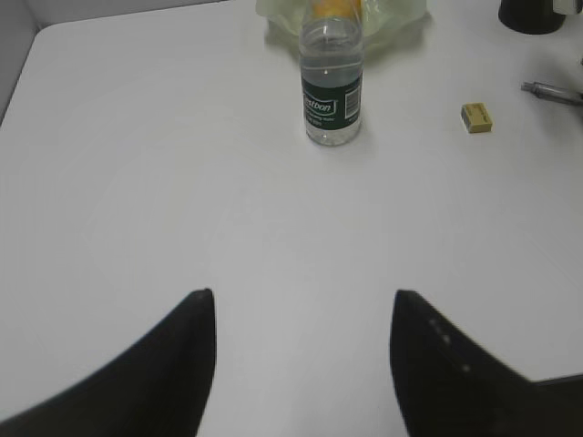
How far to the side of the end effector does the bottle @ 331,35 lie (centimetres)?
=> Right by 2.8 cm
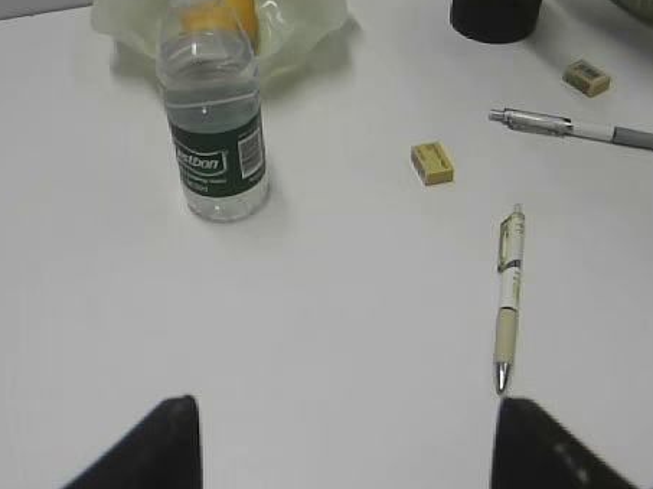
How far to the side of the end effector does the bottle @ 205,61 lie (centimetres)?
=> Left by 7.4 cm
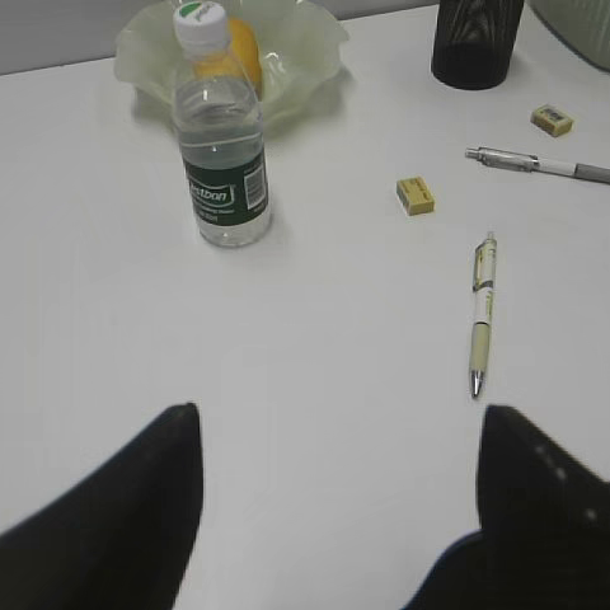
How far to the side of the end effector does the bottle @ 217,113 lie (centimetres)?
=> Left by 7.3 cm
